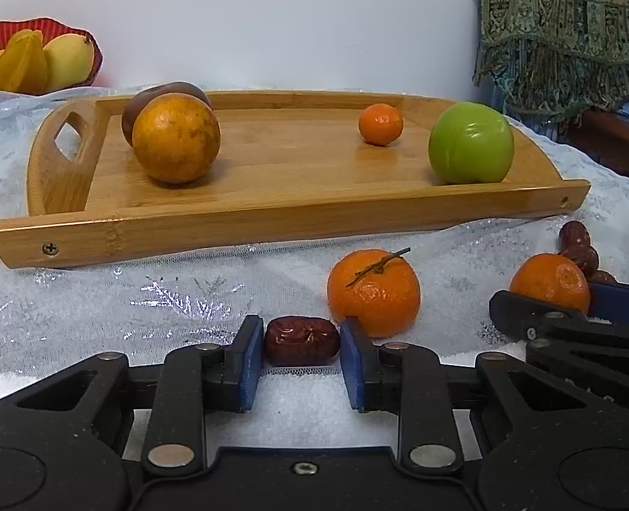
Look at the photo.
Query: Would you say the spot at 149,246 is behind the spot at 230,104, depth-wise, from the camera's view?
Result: no
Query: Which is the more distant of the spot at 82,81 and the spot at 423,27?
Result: the spot at 423,27
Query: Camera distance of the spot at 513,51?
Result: roughly 68.9 cm
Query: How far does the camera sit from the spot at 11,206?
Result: roughly 23.0 cm
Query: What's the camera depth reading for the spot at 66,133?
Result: roughly 32.7 cm
